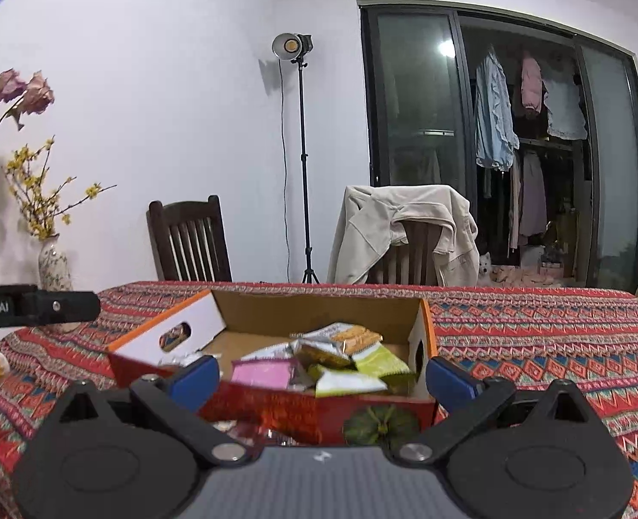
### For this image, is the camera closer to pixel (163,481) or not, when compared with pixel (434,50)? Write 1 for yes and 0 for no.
1

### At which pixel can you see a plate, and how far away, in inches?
No plate in this image

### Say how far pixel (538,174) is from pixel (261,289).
~128.0 in

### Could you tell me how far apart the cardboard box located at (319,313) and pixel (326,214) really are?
~59.5 in

